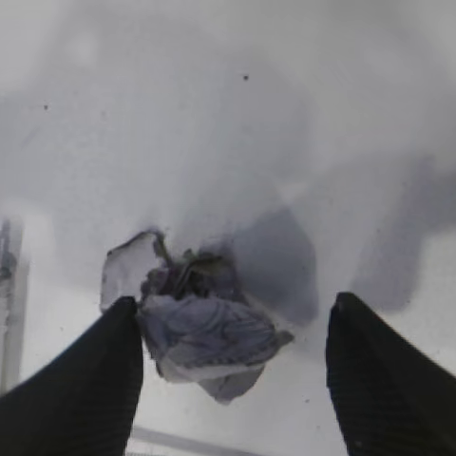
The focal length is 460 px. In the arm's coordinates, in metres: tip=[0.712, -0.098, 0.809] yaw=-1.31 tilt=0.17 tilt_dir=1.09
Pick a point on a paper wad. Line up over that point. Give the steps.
Paper wad: at (201, 327)
Where the gripper would land: (230, 307)
Error right in the image ≈ -0.005 m
Error up in the image ≈ 0.004 m
Image right, in the arm's axes = (cos(yaw), sin(yaw)) = (cos(-1.31), sin(-1.31)) = (0.258, -0.966)
Image up, in the arm's axes = (-sin(yaw), cos(yaw)) = (0.966, 0.258)
Move = error right * image right + error up * image up = -0.005 * (0.258, -0.966) + 0.004 * (0.966, 0.258) = (0.003, 0.006) m
Goal = tip + move = (0.712, -0.098) + (0.003, 0.006) = (0.715, -0.092) m
Distance to move = sqrt(0.003^2 + 0.006^2) = 0.007 m
Lined up before the move (within 0.02 m)? 0.007 < 0.02, so yes
